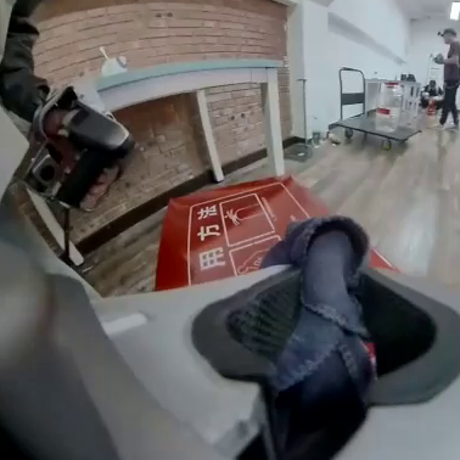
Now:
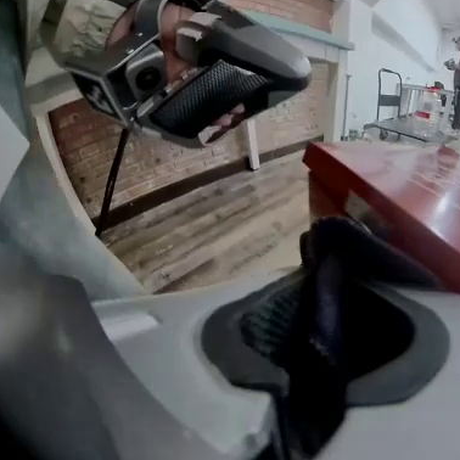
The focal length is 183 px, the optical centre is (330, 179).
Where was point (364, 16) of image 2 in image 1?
[319, 17]
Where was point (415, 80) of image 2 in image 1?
[383, 75]
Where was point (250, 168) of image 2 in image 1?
[214, 181]
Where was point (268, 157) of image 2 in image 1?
[231, 168]
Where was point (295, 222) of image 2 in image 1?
hidden
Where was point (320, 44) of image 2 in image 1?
[244, 70]
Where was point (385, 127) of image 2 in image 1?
[349, 125]
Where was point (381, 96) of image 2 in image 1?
[343, 95]
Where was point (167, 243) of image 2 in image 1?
[142, 260]
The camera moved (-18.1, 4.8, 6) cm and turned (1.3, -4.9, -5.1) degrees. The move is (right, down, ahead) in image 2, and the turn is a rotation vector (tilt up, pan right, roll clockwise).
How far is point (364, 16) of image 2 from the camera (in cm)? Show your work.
Match in image 1: (319, 17)
Lens distortion: too large to triangulate
Estimated depth: about 148.9 cm
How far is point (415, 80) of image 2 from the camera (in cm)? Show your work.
Match in image 1: (383, 75)
Lens distortion: too large to triangulate
Estimated depth: about 392.1 cm
